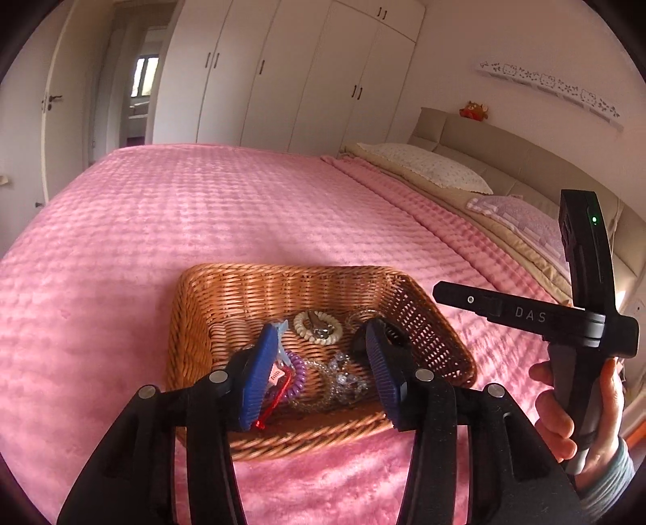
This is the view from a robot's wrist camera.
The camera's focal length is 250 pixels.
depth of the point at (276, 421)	17.8 cm
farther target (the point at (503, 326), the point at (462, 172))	The point at (462, 172)
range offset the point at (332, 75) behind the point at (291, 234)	114.8 cm
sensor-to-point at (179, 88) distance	120.3 cm
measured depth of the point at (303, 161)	110.9 cm
